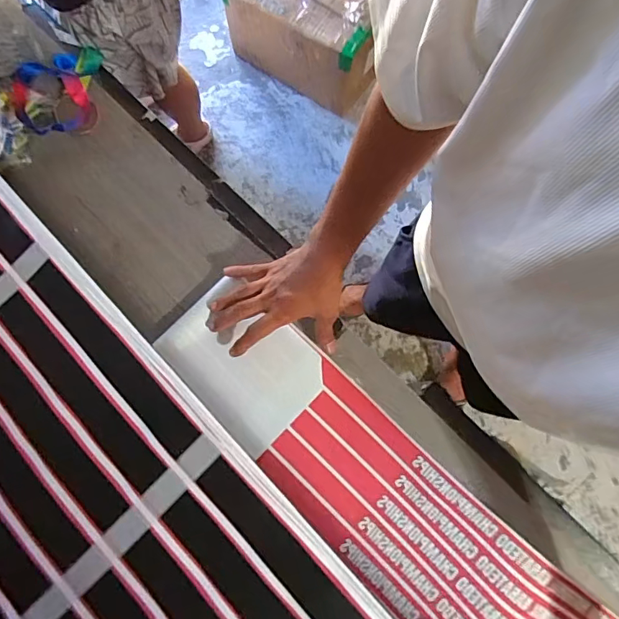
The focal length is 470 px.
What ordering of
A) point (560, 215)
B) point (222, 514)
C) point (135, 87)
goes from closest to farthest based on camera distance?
point (560, 215) < point (222, 514) < point (135, 87)

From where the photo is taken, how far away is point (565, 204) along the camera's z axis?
28.3 centimetres

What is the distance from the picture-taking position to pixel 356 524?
2.055ft

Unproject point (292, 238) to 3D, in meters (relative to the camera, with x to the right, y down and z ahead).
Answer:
(-0.058, -0.240, 1.549)

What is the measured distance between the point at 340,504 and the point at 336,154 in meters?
1.25

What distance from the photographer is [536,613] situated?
1.924 ft

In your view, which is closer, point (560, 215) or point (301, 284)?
point (560, 215)

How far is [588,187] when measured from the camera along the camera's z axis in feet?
0.86

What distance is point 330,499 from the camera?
0.63 m

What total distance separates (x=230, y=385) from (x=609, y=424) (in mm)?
434

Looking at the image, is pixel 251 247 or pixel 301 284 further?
pixel 251 247

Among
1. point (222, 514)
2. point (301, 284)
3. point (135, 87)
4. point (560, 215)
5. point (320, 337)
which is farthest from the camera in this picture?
point (135, 87)

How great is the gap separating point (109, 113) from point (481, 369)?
2.211ft

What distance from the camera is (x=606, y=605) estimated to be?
0.63 m

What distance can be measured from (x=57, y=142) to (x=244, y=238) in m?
0.34

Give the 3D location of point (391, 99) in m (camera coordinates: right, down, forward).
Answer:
(0.073, -0.188, 0.408)

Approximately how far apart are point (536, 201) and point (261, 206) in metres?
1.34

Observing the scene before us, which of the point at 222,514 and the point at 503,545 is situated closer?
the point at 222,514

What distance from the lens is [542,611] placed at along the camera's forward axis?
59.0 cm

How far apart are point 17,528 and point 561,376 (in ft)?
1.35

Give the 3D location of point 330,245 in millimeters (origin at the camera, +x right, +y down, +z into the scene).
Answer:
(25, -77, 556)

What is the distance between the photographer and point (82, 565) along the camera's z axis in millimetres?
338

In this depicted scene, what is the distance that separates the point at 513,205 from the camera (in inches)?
13.03
